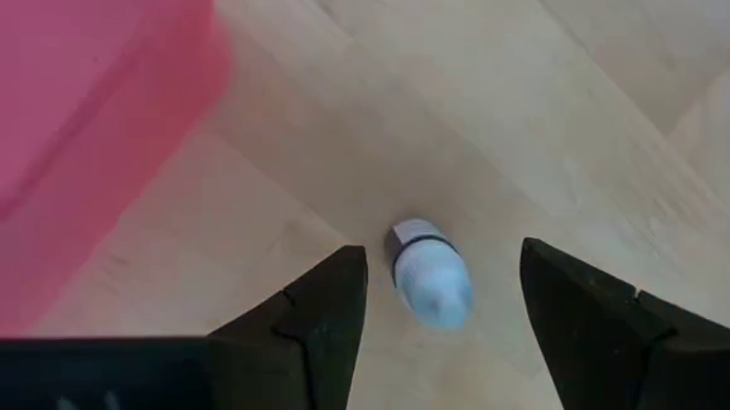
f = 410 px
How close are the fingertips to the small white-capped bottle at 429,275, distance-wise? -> around 0.007 m
